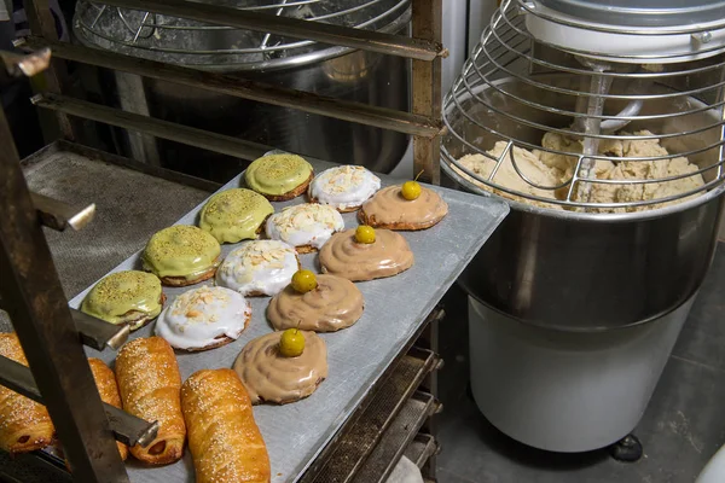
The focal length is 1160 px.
### Give me the range from the camera to the baked bread roll seen at (152,396).
1.108 m.

### I want to know how far the metal baking tray seen at (342,345) is from the camera.
1.181 m.

### What's the z-distance of the caramel icing swirl seen at (318,306) from the camera?
1.201 m.

### I want the depth gap: how far behind the white glazed pastry seen at (204,319) is point (522,367)?
0.535 m.

